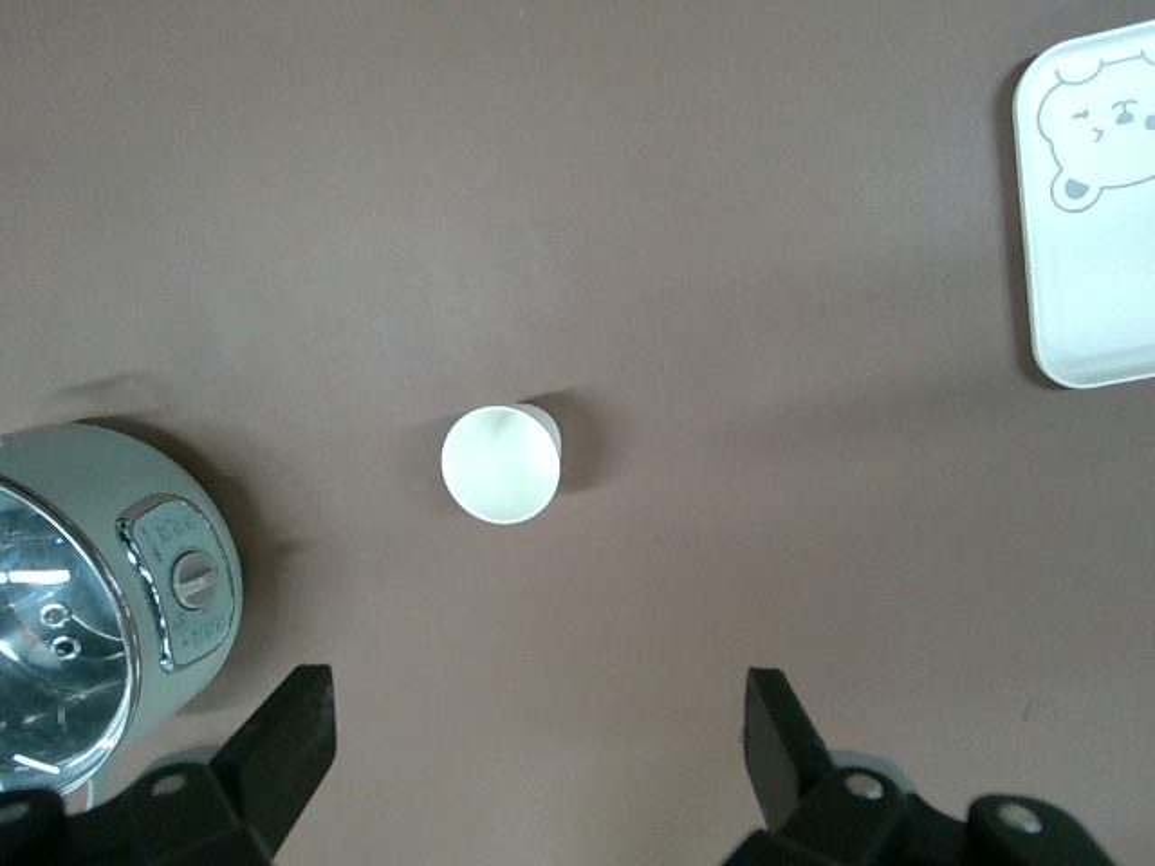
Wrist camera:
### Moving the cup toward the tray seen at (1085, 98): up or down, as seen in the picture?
up

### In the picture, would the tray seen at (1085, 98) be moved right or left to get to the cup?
left

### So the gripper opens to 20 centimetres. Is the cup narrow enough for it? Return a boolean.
True

